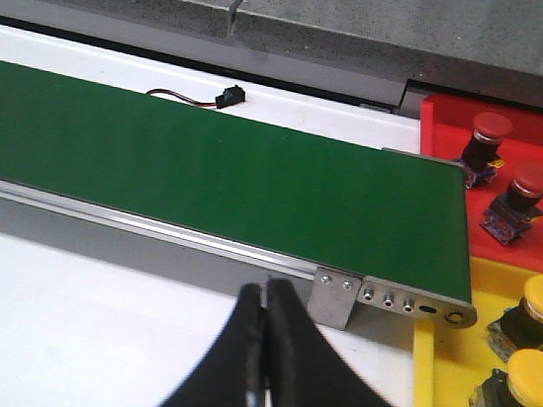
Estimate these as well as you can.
(1) Is the separation between the point at (144, 4) and the camera under 150 centimeters? Return a boolean.
Solution: true
(2) Depth of the point at (363, 367) from the viewer?
Solution: 37.8 centimeters
(3) I'd like the distance from the camera to the point at (494, 220).
Solution: 47.4 centimeters
